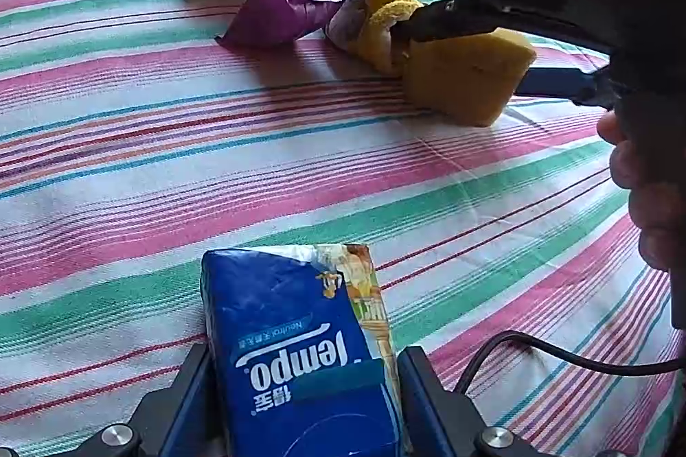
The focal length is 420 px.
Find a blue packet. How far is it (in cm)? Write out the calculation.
Position in the image: (298, 319)
Edges: (217, 388), (394, 359)
Size in pixels = sqrt((394 - 217)**2 + (388 - 359)**2) = 179 px
Actual size ~ 4.6 cm
Distance from the camera = focal length * actual size / size in pixels = 420 * 4.6 / 179 = 10.8 cm
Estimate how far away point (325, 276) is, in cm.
11.2
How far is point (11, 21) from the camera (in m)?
0.170
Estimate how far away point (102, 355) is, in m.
0.115
